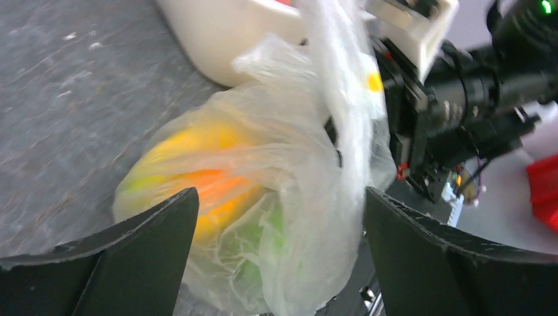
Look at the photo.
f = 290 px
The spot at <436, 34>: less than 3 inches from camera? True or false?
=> false
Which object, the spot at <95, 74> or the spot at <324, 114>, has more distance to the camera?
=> the spot at <95, 74>
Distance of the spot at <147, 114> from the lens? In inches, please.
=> 12.0 inches
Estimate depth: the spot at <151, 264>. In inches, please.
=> 3.8 inches
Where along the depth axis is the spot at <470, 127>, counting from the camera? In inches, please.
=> 16.1 inches
